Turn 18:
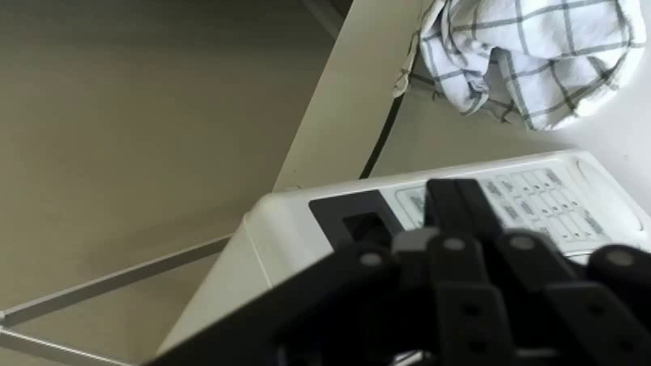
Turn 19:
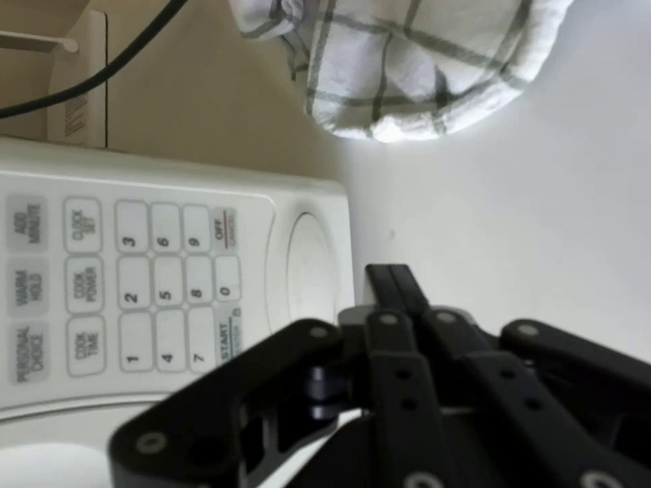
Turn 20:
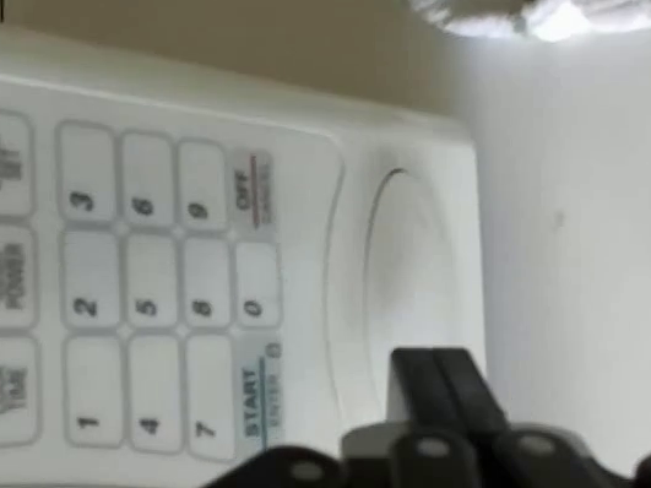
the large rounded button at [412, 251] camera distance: 212 mm
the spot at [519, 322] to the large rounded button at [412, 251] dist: 48 mm
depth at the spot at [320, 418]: 188 mm
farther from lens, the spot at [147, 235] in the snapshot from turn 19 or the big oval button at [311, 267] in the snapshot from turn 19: the big oval button at [311, 267] in the snapshot from turn 19
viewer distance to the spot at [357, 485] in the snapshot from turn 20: 126 mm
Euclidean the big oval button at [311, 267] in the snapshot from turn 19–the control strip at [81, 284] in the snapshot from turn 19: 98 mm
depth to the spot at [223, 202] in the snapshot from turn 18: 1182 mm
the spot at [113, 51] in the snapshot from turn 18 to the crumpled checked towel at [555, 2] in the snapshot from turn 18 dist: 1163 mm
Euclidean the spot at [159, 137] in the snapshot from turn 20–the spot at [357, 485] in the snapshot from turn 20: 80 mm
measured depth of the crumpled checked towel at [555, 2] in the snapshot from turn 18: 448 mm
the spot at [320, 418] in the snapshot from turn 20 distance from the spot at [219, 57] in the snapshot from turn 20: 212 mm
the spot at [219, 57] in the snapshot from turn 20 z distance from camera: 363 mm
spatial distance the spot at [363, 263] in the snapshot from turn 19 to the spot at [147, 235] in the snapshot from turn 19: 123 mm
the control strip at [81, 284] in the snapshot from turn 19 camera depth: 152 mm
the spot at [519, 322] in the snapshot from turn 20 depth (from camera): 243 mm
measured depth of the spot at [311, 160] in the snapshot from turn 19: 290 mm
